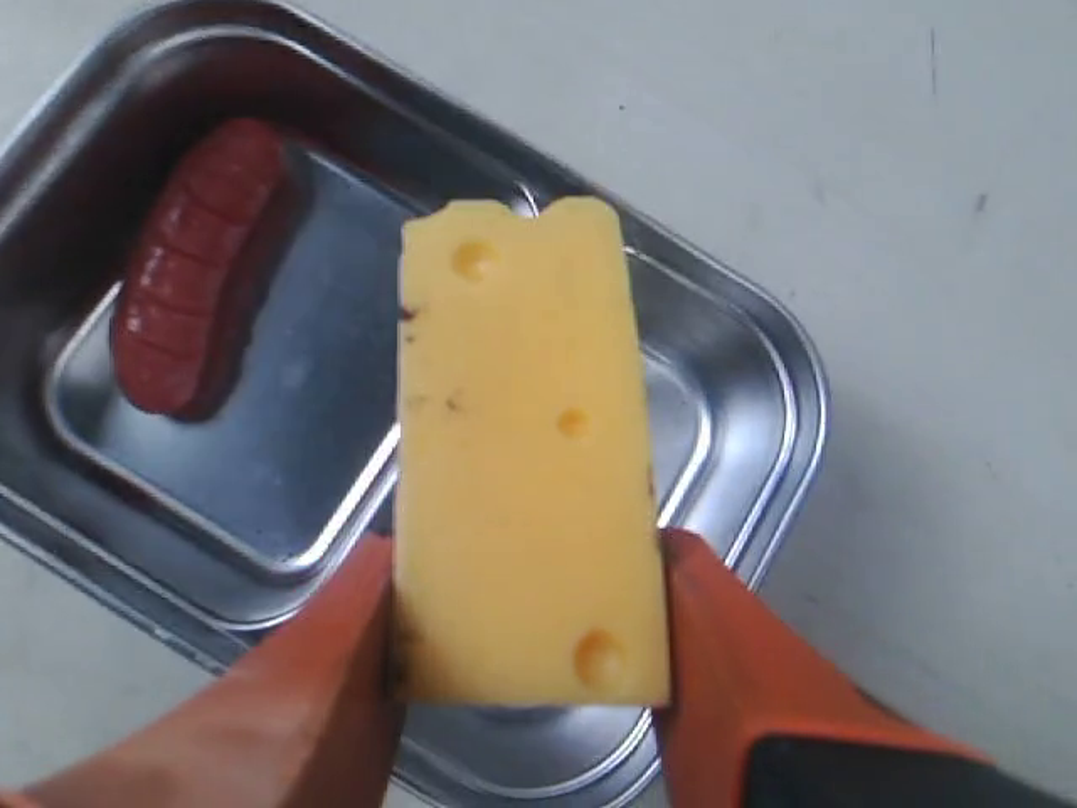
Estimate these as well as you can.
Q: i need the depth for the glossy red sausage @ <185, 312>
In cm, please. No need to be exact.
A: Roughly 24 cm from the viewpoint.
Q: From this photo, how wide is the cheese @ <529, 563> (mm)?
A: Just about 30 mm.
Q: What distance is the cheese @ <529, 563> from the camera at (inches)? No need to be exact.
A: The cheese @ <529, 563> sits about 4 in away.
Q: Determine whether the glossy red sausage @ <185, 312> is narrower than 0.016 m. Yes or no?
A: no
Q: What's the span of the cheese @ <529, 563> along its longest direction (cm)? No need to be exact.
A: It's 6 cm long.
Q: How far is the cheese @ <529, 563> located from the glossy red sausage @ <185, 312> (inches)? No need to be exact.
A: Approximately 7 in.
